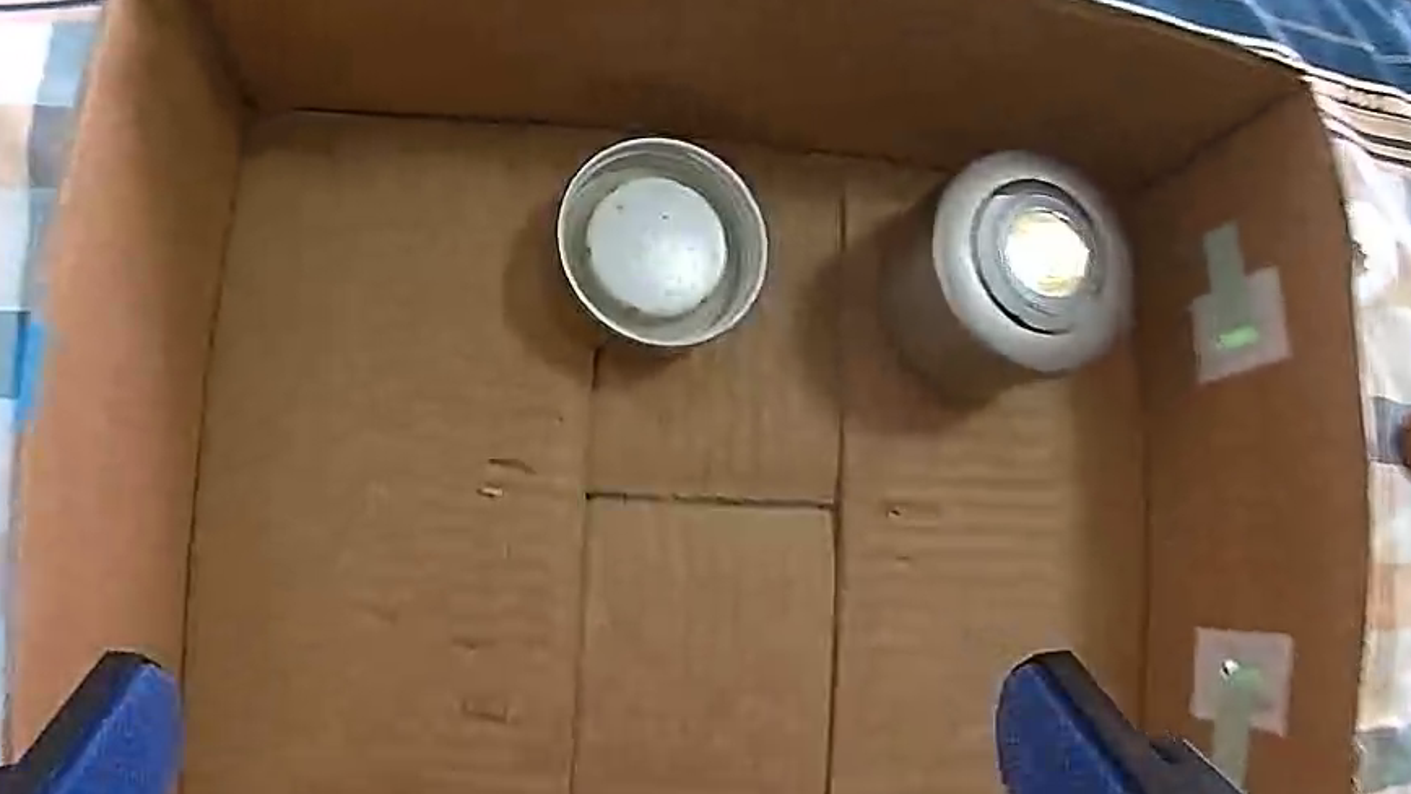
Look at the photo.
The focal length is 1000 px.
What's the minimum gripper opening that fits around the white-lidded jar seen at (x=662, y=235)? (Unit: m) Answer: about 0.060 metres
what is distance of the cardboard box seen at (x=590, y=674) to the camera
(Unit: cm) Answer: about 28.3 centimetres
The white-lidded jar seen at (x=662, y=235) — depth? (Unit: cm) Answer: about 28.4 centimetres
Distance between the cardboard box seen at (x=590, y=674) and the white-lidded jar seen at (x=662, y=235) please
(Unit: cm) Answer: about 12.9 centimetres
